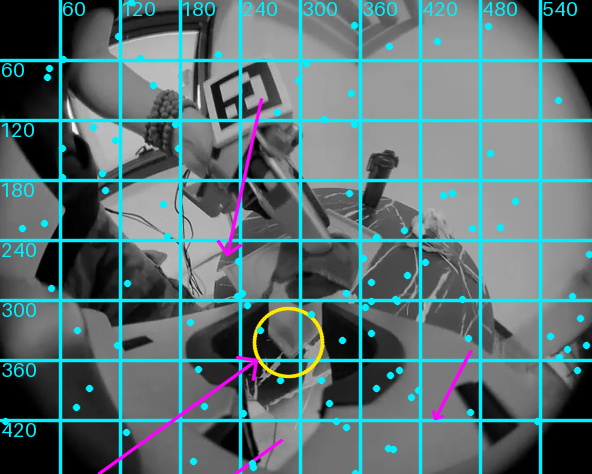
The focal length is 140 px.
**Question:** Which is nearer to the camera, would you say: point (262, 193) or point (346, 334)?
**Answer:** Looks like point (346, 334).

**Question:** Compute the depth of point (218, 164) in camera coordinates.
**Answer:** The camera is 10.3 cm from point (218, 164).

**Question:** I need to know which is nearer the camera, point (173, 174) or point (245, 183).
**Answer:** Point (245, 183).

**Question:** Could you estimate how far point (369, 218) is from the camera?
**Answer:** Maybe 44.2 cm.

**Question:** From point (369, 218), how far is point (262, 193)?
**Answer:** 42.4 cm

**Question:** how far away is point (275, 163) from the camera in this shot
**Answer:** Around 10.8 cm.

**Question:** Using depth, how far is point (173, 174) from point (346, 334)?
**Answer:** ~101.7 cm

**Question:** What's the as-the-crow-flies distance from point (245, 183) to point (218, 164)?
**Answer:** My estimate is 3.3 cm.

